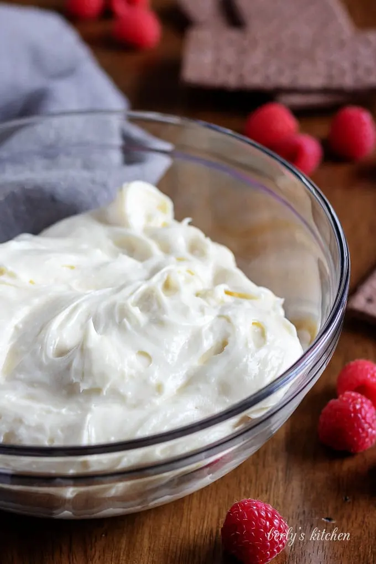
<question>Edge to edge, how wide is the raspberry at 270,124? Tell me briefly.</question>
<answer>0.021m wide.</answer>
